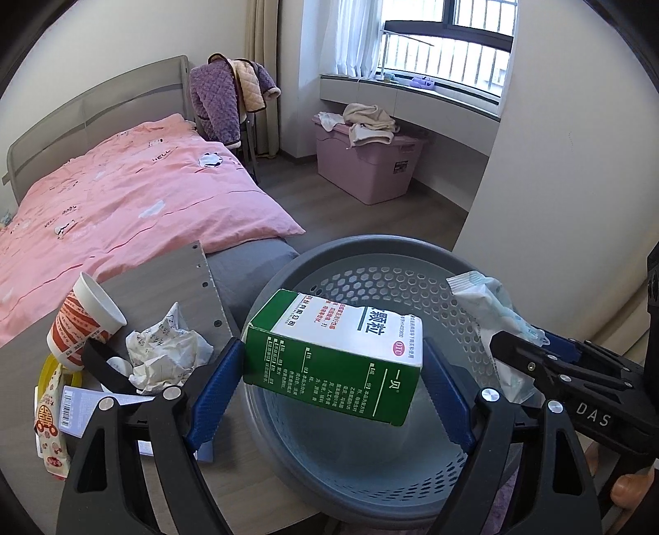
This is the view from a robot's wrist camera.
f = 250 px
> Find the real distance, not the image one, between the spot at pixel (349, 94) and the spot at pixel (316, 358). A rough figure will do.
181 centimetres
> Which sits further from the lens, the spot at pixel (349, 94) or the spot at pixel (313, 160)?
the spot at pixel (313, 160)
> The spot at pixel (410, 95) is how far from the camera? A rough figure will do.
103 centimetres
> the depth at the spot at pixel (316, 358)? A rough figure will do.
10 centimetres
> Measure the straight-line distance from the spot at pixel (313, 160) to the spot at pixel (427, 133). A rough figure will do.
98 centimetres
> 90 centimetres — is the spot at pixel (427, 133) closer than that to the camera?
no
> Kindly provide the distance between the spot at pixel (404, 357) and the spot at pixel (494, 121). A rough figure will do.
119 centimetres
